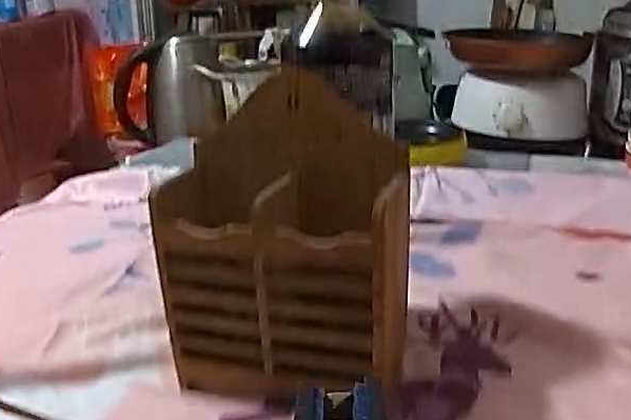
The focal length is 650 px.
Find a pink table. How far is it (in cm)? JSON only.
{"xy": [605, 405], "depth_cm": 36.3}
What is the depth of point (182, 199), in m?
0.392
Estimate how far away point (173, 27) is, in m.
2.562
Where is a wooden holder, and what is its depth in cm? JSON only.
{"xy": [283, 268], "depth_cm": 36.5}
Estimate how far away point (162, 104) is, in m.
1.167
